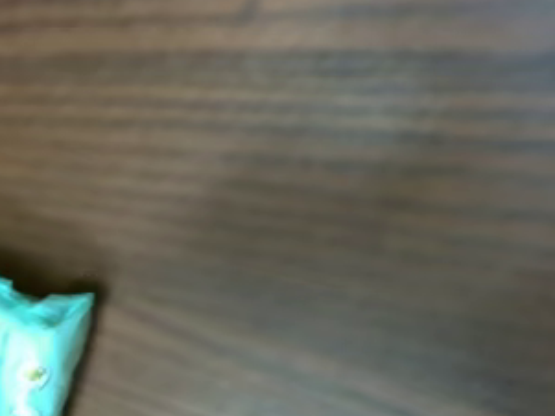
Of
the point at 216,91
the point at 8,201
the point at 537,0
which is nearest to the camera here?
the point at 537,0

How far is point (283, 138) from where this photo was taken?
0.18m

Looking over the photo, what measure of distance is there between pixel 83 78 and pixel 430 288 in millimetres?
127

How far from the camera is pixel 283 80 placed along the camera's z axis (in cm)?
17.8

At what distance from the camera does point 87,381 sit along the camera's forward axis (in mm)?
216

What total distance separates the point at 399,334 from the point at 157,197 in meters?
0.09

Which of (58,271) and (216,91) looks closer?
(216,91)

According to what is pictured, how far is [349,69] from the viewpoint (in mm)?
173

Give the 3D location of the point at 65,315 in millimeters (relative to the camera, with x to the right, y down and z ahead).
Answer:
(-70, 36, 189)

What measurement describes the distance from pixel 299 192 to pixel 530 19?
2.93 inches

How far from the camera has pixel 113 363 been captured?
212 mm

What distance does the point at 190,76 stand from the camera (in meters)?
0.18

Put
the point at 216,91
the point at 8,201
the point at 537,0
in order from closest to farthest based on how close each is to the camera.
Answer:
1. the point at 537,0
2. the point at 216,91
3. the point at 8,201

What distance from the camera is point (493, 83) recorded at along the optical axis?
0.541ft

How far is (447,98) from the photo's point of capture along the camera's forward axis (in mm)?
168

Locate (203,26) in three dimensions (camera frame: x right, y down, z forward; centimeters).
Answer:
(-2.2, -5.4, 18.0)

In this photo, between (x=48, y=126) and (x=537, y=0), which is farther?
(x=48, y=126)

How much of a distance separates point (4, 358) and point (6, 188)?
61 millimetres

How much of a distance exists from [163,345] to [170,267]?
2.9cm

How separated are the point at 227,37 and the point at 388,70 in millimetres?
47

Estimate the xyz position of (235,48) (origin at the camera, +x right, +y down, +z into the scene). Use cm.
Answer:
(-1.3, -4.7, 17.9)

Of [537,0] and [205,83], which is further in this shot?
[205,83]

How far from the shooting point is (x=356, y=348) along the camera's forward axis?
188mm
